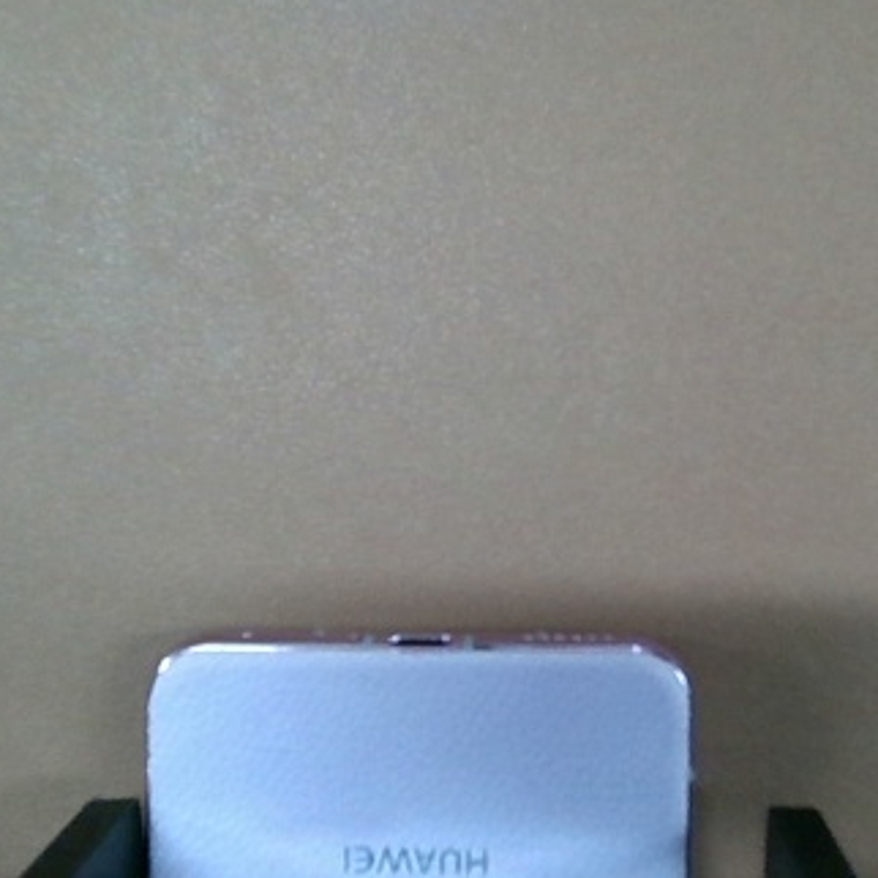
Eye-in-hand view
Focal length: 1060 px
how far is the phone away from the gripper tips
In inches, please. Tell me briefly.
About 1.2 inches straight-line.
